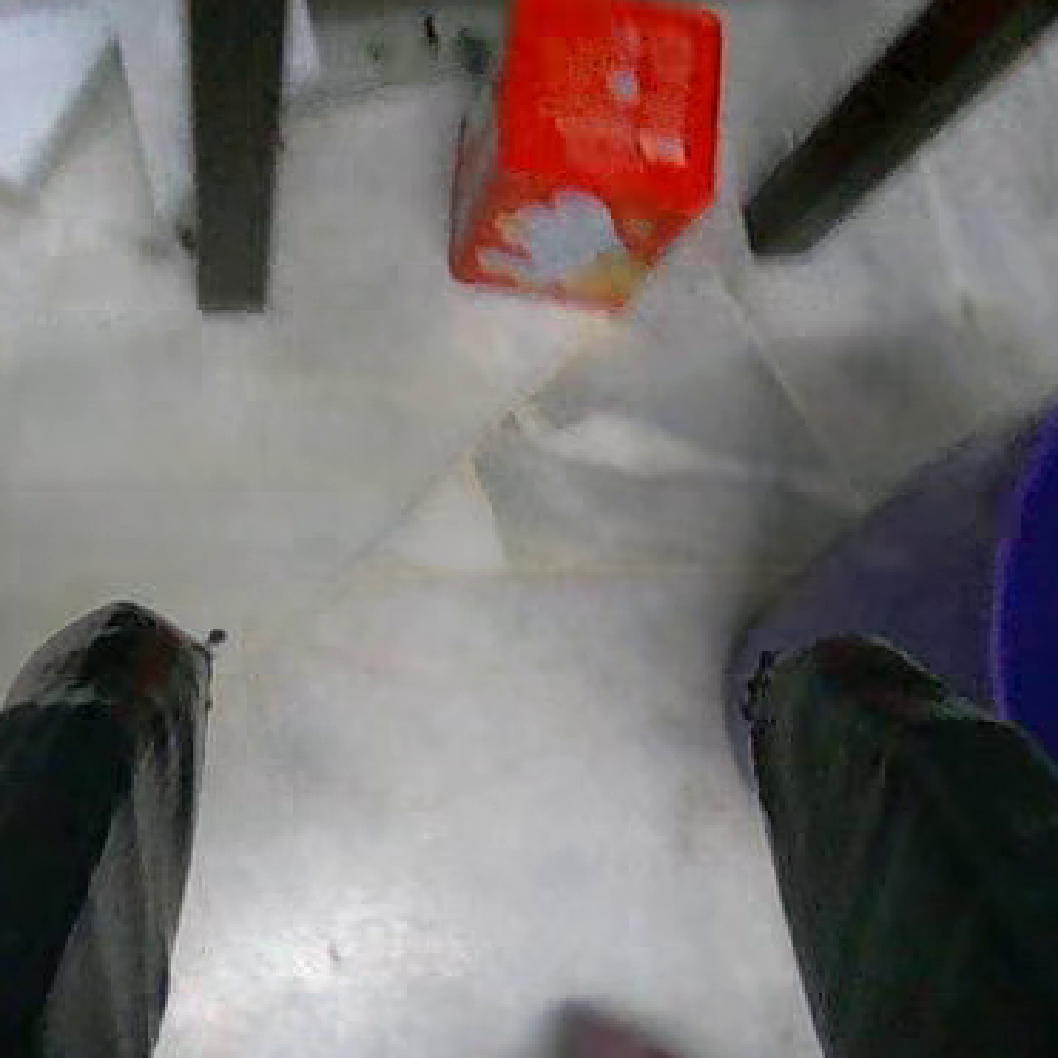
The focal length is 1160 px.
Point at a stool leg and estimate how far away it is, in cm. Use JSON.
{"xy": [237, 118], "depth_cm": 47.0}
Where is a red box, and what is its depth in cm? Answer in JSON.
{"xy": [587, 140], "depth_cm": 57.7}
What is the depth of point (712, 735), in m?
0.681
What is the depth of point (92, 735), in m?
0.072
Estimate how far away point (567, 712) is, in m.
0.669
